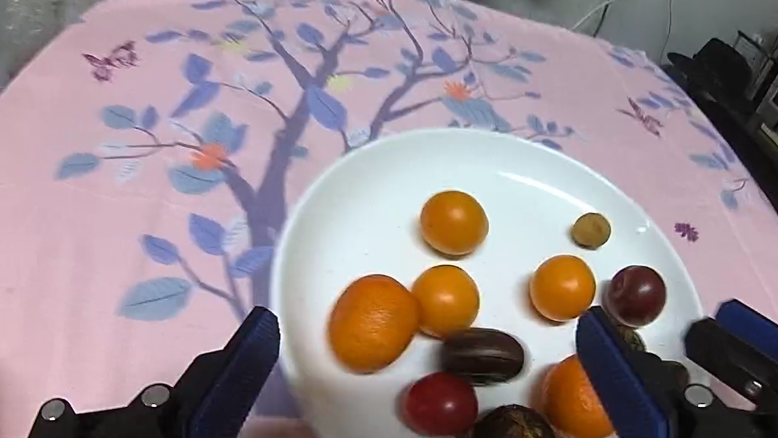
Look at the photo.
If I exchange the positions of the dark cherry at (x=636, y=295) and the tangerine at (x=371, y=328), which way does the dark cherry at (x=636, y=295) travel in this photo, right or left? left
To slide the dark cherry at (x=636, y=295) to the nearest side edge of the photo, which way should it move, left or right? right
